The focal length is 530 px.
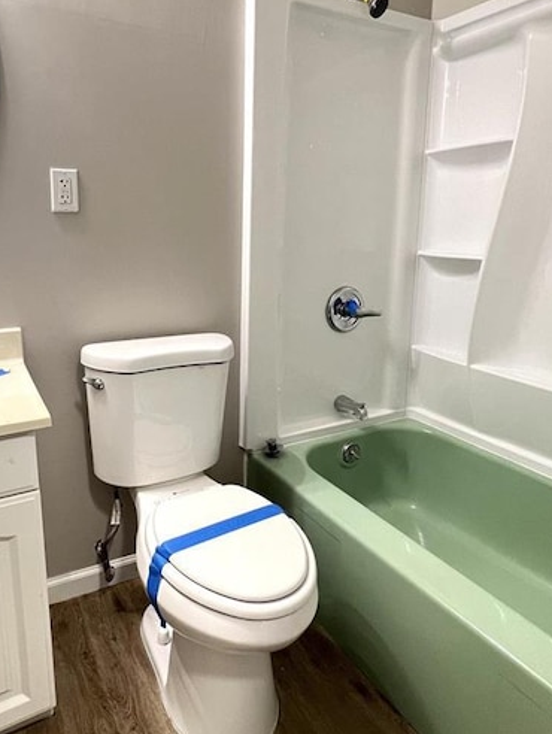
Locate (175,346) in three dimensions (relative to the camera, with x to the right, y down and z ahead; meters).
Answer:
(-0.28, -0.06, 1.44)

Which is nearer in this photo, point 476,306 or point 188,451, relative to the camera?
point 188,451

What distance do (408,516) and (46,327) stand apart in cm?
145

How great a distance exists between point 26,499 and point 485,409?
4.92ft

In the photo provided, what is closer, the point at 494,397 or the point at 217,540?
the point at 217,540

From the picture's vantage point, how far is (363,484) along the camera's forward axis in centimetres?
206

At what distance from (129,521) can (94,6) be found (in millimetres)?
1508

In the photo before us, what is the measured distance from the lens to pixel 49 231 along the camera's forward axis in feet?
4.43

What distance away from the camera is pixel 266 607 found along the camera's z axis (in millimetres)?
1092

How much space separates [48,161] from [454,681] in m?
1.54

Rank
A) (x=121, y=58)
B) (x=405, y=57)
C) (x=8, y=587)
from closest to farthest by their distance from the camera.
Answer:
1. (x=8, y=587)
2. (x=121, y=58)
3. (x=405, y=57)

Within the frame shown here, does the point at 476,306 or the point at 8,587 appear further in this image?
the point at 476,306

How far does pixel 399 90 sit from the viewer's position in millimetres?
1875

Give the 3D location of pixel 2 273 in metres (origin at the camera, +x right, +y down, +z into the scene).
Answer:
(-0.73, -0.25, 1.31)

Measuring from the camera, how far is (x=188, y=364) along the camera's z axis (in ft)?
4.75

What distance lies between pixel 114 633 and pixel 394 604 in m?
0.81

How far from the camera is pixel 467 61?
5.98 feet

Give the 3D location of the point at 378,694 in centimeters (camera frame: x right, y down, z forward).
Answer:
(25, 84, 149)

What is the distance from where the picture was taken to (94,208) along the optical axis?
140 centimetres

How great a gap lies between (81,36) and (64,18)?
0.18 feet

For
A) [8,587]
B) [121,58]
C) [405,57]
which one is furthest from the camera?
[405,57]

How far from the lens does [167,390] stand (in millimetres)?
1441

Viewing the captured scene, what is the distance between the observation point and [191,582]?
112 cm
